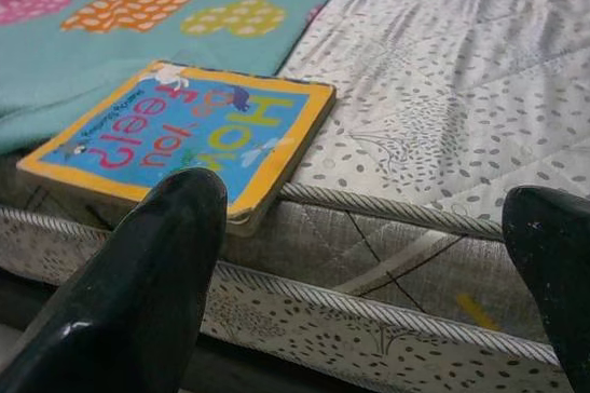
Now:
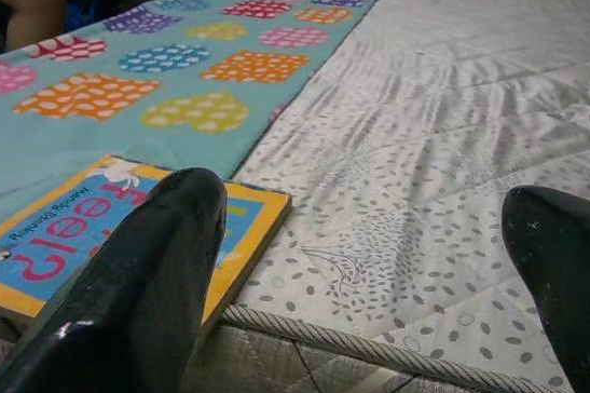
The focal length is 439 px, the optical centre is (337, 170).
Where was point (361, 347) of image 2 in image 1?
[412, 212]
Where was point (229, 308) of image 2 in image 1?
[286, 185]
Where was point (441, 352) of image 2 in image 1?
[488, 216]
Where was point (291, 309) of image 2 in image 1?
[343, 184]
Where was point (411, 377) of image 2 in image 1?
[459, 237]
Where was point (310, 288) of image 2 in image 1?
[359, 167]
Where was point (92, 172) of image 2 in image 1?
[143, 76]
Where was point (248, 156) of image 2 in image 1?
[289, 55]
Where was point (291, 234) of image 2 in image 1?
[338, 123]
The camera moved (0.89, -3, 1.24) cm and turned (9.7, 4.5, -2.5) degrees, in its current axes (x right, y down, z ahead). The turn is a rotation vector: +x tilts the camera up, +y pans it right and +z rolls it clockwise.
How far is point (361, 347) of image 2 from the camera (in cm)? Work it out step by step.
In image 1: (412, 212)
Lens distortion: small
With the camera's turn undone = (412, 212) rotated by (-9.7, -4.5, 2.5) degrees = (375, 291)
Disparity in y = 291 − 347 = -56 px
Pixels from centre = 291 − 170 = 121 px
Depth = (focal length × move down − pixels from centre × move ahead) ÷ disparity = (439 × (-3) − 121 × 1.24) ÷ (-56) = (-1317 − 150.04) ÷ (-56) = -1467.04 ÷ (-56) = 26.2 cm
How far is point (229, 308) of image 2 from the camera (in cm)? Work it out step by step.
In image 1: (286, 185)
Lens distortion: small
With the camera's turn undone = (286, 185) rotated by (-9.7, -4.5, 2.5) degrees = (247, 258)
Disparity in y = 258 − 308 = -50 px
Pixels from centre = 258 − 170 = 88 px
Depth = (focal length × move down − pixels from centre × move ahead) ÷ disparity = (439 × (-3) − 88 × 1.24) ÷ (-50) = (-1317 − 109.12) ÷ (-50) = -1426.12 ÷ (-50) = 28.5 cm
